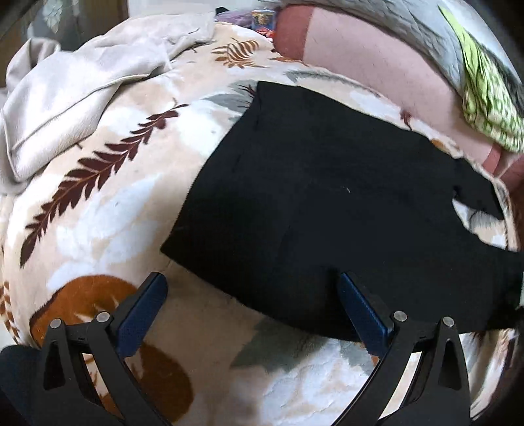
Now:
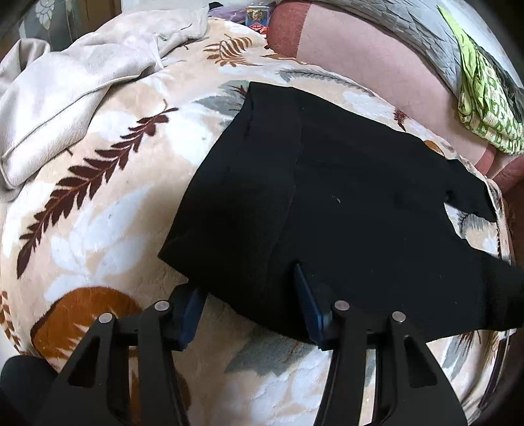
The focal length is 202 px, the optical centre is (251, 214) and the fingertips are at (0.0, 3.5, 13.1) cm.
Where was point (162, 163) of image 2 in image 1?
[172, 153]
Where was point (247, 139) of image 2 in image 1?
[257, 132]
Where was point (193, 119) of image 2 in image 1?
[203, 114]
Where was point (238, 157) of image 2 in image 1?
[246, 147]
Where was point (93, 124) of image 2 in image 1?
[103, 119]
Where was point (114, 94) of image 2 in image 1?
[124, 92]
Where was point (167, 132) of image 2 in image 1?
[177, 126]
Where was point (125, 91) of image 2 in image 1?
[135, 89]
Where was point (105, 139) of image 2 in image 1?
[115, 133]
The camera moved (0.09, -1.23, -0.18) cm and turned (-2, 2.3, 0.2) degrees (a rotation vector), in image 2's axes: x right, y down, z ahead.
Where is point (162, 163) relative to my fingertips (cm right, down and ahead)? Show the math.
Same point in image 1: (172, 153)
Lens distortion: small
Corrected for the turn = (172, 153) rotated by (2, -2.3, -0.2) degrees = (161, 144)
Parallax in y = 144 - 163 = -19 px
Pixels from centre = 144 - 214 = -70 px
Depth = (focal length × move down - pixels from centre × move ahead) / parallax = (202 × (-1.23) - (-70) × (-0.18)) / (-19) = (-248.46 - 12.6) / (-19) = -261.06 / (-19) = 13.7 cm
Right of the camera ≈ -6.7 cm
Down from the camera ≈ -3.8 cm
Offset = (right, down, depth) - fingertips = (-6.7, -3.8, 13.7) - (0.0, 3.5, 13.1) = (-6.7, -7.3, 0.6) cm
Between the fingers? no
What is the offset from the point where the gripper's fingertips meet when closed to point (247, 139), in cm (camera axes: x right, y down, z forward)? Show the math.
Same point in image 1: (257, 132)
Lens distortion: too large to triangulate
Estimated depth ≈ 16.3 cm
Right of the camera ≈ -0.3 cm
Down from the camera ≈ -6.3 cm
Offset = (right, down, depth) - fingertips = (-0.3, -6.3, 16.3) - (0.0, 3.5, 13.1) = (-0.3, -9.8, 3.2) cm
Between the fingers? no
